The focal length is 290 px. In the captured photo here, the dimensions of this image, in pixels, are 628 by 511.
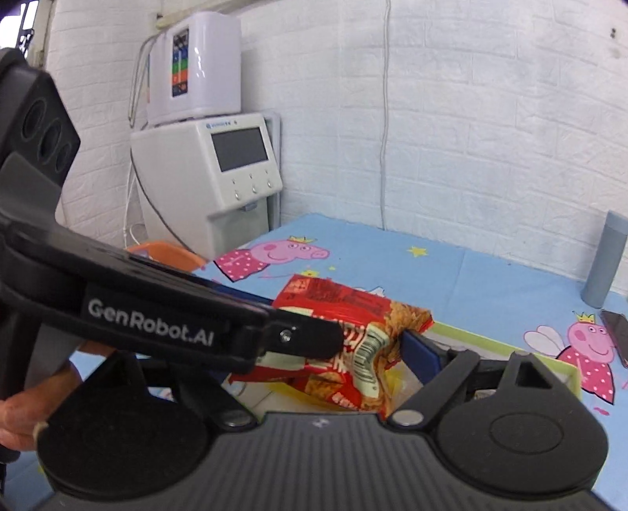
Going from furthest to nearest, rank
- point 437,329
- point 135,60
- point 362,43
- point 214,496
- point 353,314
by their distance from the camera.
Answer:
point 135,60, point 362,43, point 437,329, point 353,314, point 214,496

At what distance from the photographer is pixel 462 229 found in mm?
587

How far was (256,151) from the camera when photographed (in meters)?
0.684

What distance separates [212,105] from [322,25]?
334 millimetres

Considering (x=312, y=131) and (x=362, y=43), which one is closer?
(x=362, y=43)

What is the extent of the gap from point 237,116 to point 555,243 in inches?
30.97

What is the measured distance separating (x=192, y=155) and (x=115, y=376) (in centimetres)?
63.5

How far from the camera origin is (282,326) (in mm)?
105

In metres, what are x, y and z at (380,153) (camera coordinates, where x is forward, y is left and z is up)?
(0.619, -0.127, 0.242)

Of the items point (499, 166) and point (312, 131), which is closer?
point (499, 166)

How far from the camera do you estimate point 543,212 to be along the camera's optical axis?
47.1cm

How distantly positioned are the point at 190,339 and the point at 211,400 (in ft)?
0.052

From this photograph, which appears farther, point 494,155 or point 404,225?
point 404,225

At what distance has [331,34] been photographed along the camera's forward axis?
54.1 centimetres

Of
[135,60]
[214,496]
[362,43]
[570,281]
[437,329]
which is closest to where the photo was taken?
[214,496]

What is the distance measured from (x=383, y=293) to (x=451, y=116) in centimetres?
38.8

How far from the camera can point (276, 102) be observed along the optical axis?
69.3 centimetres

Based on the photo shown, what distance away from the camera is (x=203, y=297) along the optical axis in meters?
0.062

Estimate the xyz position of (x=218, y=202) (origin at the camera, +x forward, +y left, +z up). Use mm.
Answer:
(608, 233, 131)

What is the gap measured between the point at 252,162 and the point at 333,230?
26.1 cm

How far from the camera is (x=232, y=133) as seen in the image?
61.9cm

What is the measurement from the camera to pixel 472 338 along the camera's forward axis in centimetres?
22.8

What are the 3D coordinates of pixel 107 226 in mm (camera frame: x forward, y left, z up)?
(806, 749, 123)
